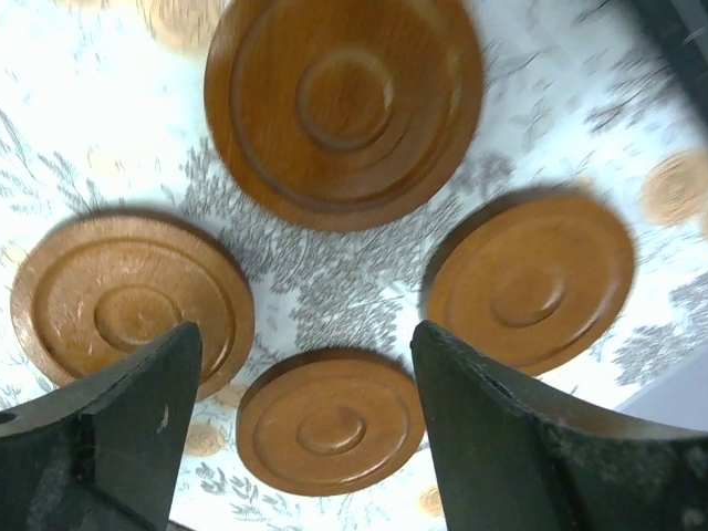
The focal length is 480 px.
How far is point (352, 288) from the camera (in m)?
0.240
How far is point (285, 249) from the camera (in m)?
0.225
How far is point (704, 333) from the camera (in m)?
0.282
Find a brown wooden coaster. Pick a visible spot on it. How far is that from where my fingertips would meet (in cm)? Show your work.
Where the fingertips would meet: pixel (306, 330), depth: about 14.9 cm
Brown wooden coaster: pixel (344, 87), depth: about 18.6 cm
Ahead = object depth - fingertip depth = 18.6 - 14.9 = 3.7 cm
Right of the fingertips: about 1.5 cm
Down from the fingertips: about -9.0 cm
Straight-line distance = sqrt(ahead^2 + right^2 + down^2) = sqrt(3.7^2 + 1.5^2 + (-9.0)^2) = 9.8 cm
